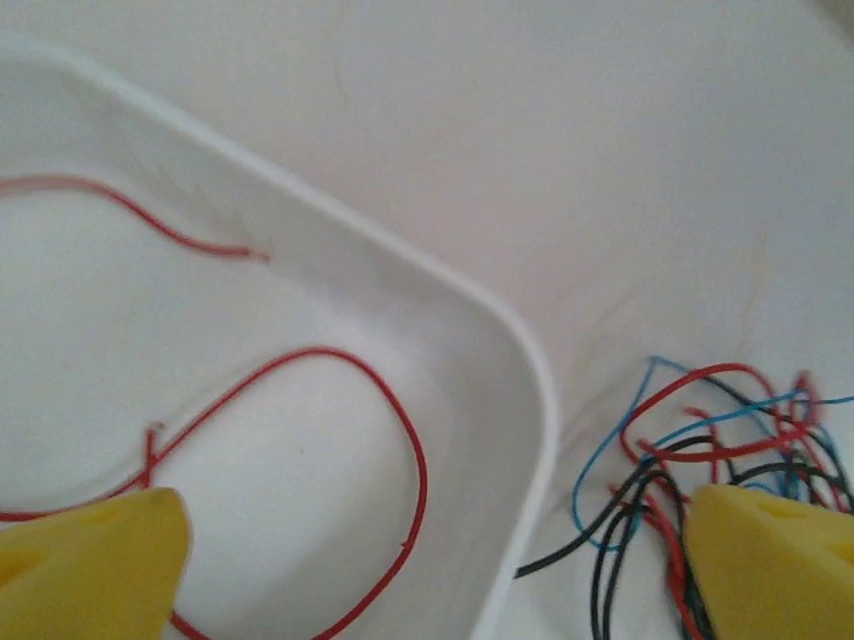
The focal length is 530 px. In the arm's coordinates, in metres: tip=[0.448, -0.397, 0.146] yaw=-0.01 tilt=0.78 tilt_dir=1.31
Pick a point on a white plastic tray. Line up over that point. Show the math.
White plastic tray: at (126, 327)
Going straight down, the gripper lands at: (360, 496)
Gap right in the picture ≈ -0.096 m
Gap up in the picture ≈ 0.065 m
Picture right, in the arm's axes = (cos(yaw), sin(yaw)) = (cos(-0.01), sin(-0.01)) = (1.000, -0.010)
Picture up, in the arm's axes = (-sin(yaw), cos(yaw)) = (0.010, 1.000)
Move = gap right · picture right + gap up · picture up = -0.096 · (1.000, -0.010) + 0.065 · (0.010, 1.000) = (-0.095, 0.066) m
New position = tip + move = (0.448, -0.397) + (-0.095, 0.066) = (0.353, -0.331) m
Length of the move = √((-0.095)² + 0.066²) = 0.116 m
Lined up already (within 0.02 m)? 0.116 ≥ 0.02, so no
